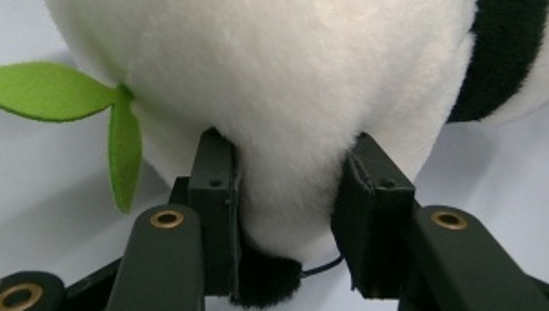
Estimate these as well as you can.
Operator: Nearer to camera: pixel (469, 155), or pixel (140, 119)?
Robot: pixel (140, 119)
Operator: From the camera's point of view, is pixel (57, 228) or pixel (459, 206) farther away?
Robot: pixel (459, 206)
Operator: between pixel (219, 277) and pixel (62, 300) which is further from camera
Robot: pixel (219, 277)
